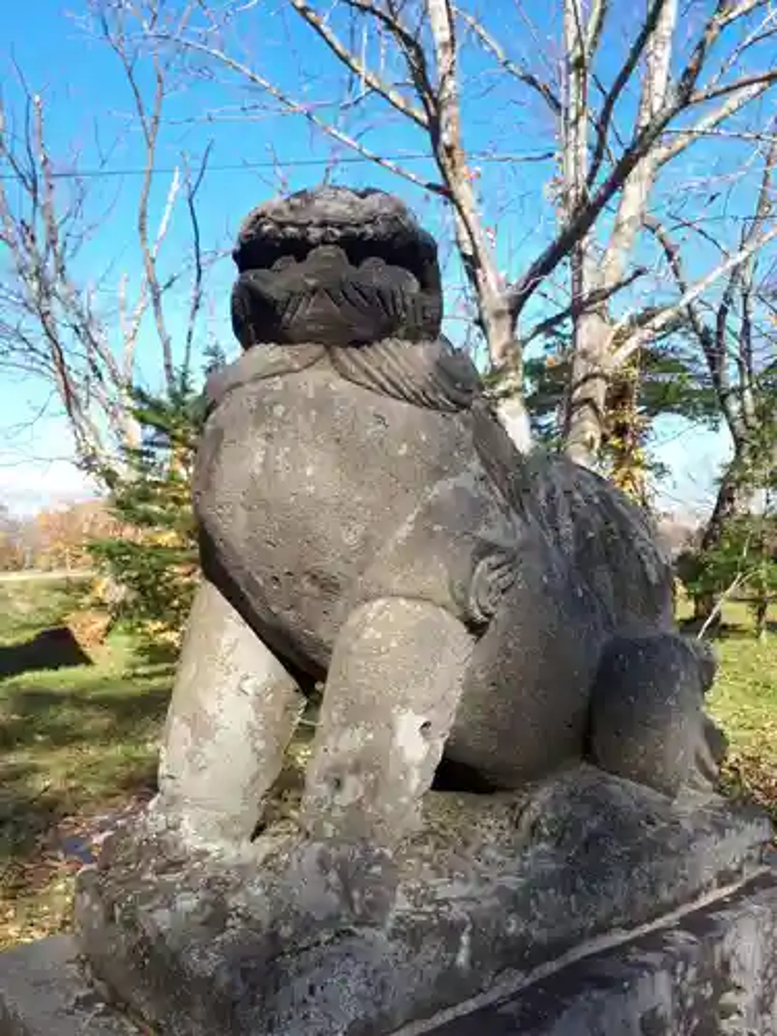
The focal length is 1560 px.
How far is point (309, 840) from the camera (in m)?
1.787
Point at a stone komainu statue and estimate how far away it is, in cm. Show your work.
Position in the image: (400, 562)
Opposite edges: (251, 214), (506, 786)
Apparent span = sqrt((506 - 251)^2 + (786 - 214)^2) = 626 px
Real span ≈ 75.0 cm
Depth = focal length * real span / apparent span = 1560 * 75.0 / 626 = 186.9 cm
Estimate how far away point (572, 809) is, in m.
1.990
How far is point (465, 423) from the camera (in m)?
1.908
